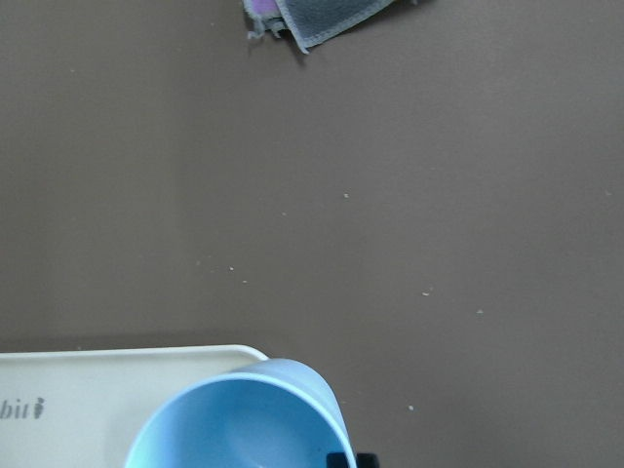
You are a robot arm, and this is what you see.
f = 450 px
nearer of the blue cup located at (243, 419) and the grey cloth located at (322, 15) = blue cup
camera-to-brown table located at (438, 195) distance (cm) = 29.6
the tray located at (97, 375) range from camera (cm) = 33.2
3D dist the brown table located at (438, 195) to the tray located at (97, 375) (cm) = 27.6
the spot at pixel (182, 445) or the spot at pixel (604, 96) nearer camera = spot at pixel (182, 445)
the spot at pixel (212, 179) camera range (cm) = 32.0
